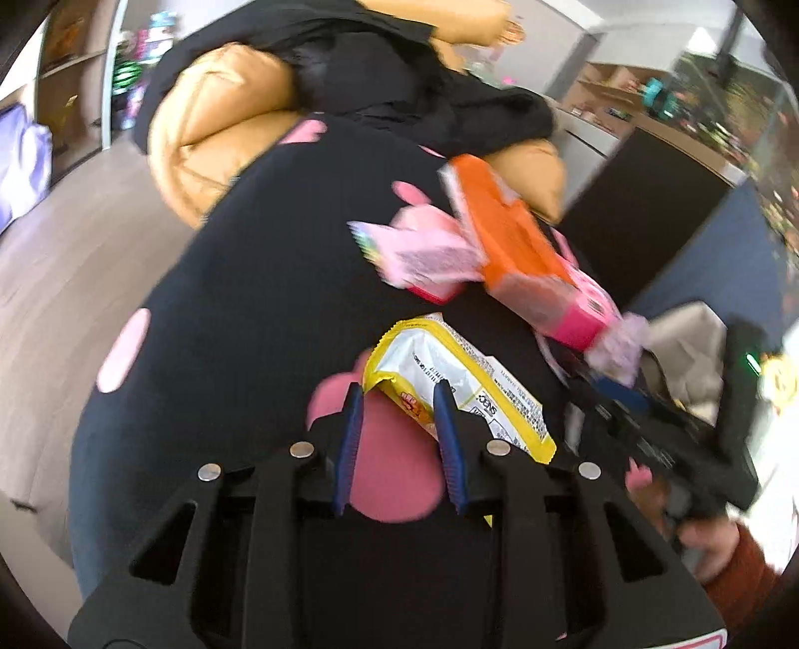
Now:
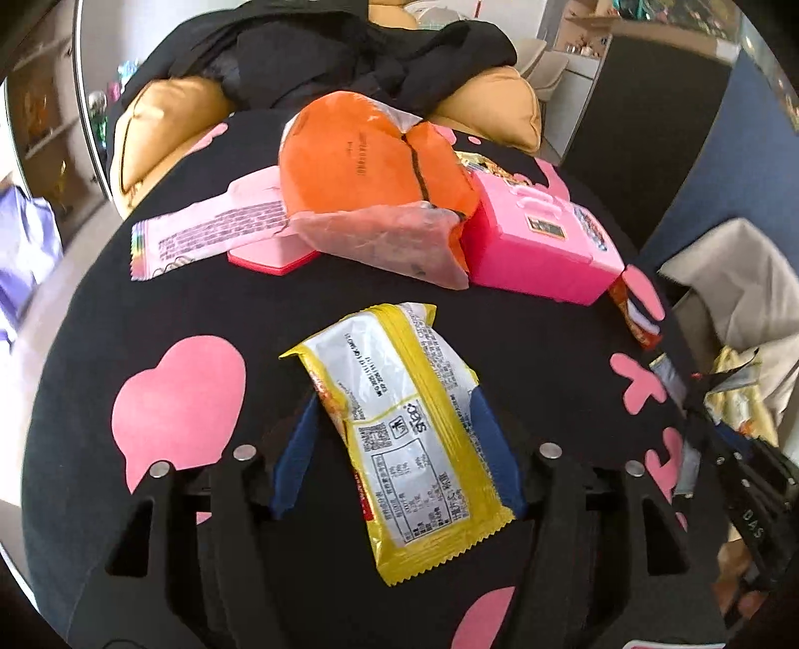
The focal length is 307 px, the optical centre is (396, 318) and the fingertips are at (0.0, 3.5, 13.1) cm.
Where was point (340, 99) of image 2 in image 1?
[472, 162]
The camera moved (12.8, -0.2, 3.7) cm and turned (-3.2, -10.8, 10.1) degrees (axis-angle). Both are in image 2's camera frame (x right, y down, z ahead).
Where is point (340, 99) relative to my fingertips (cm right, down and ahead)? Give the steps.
Match in image 1: (472, 162)
Lens distortion: too large to triangulate
Depth by eye ≈ 17.5 cm
Right of the camera ≈ -4.0 cm
Down from the camera ≈ -15.6 cm
Offset = (right, down, depth) − fingertips = (-4.0, -15.6, 17.5) − (0.0, 3.5, 13.1) = (-4.0, -19.1, 4.4) cm
Would the fingertips close on that exact spot? no
